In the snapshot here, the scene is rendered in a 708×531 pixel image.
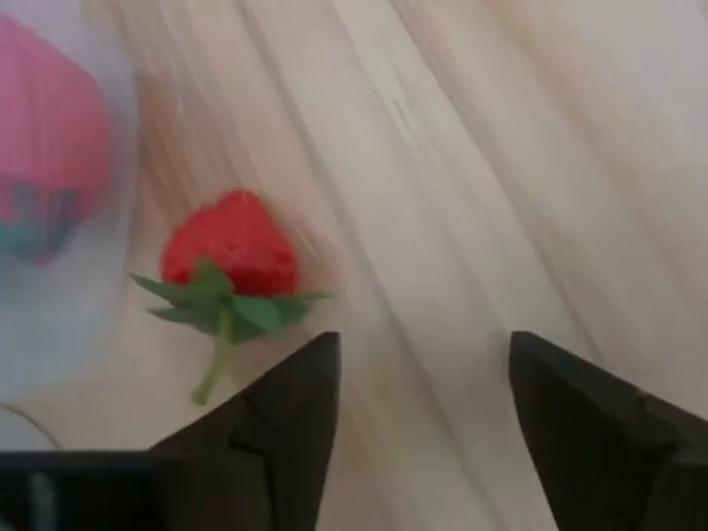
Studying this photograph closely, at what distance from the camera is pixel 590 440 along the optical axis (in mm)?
72

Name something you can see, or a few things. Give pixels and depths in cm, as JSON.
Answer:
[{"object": "strawberry", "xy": [226, 258], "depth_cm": 11.1}]

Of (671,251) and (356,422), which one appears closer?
(671,251)

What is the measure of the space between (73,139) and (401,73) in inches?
3.34

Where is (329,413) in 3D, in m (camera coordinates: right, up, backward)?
(-0.004, -0.028, -0.092)

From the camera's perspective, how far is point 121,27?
0.537ft

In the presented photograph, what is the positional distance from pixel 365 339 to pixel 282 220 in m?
0.041

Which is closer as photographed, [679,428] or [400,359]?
[679,428]

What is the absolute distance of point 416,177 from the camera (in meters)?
0.124

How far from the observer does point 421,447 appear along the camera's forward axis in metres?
0.120

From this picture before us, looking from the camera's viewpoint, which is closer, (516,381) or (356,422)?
(516,381)

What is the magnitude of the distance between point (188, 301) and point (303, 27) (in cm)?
8.5

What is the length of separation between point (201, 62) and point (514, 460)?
0.472ft

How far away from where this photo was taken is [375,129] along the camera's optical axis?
129 mm

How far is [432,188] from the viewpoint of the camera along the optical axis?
0.122 meters

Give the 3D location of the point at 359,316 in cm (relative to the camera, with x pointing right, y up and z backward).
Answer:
(0.2, -1.3, -12.8)

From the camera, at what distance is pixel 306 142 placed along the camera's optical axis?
0.136m

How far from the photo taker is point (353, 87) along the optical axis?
0.132 meters
